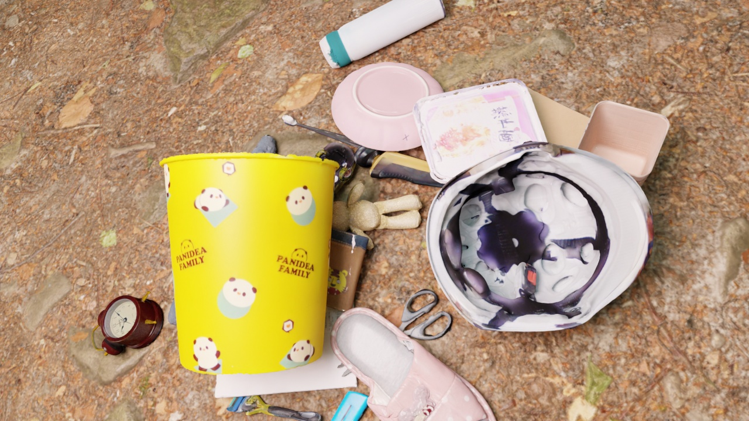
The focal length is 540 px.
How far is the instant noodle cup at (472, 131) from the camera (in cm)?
78.9
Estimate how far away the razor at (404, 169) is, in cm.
84.0
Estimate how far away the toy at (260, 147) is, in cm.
87.0
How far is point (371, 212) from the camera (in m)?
0.792
